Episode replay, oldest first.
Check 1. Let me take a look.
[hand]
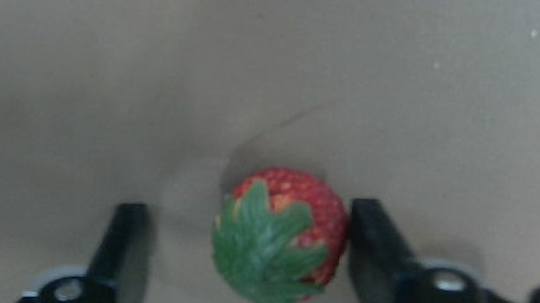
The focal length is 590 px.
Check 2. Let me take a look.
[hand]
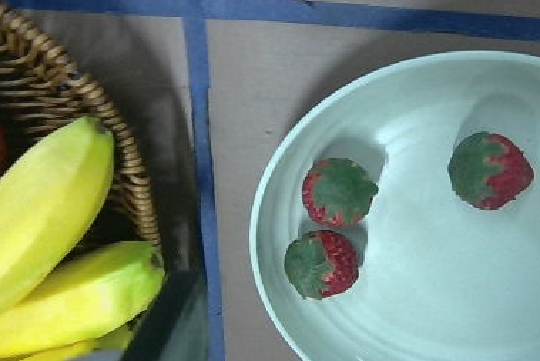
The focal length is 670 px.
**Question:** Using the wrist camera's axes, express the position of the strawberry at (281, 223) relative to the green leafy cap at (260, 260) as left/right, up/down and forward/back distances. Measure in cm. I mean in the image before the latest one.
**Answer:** Right by 0.5 centimeters, up by 0.8 centimeters and back by 0.0 centimeters

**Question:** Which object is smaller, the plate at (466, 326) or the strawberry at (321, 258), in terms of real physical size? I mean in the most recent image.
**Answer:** The strawberry

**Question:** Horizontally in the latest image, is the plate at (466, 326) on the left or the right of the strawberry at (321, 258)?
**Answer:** Right

